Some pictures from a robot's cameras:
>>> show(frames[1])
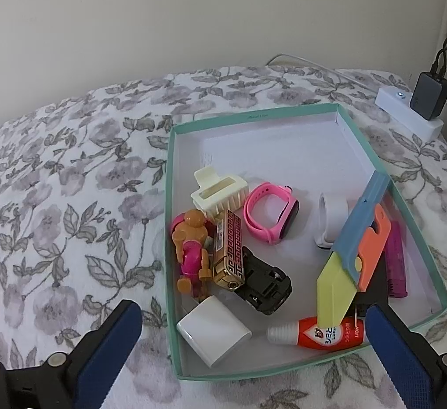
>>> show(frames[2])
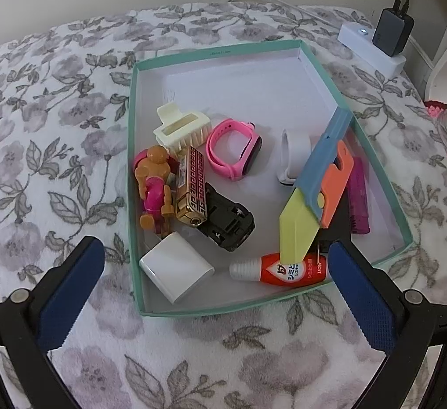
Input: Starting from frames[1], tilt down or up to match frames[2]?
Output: down
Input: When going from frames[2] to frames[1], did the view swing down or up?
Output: up
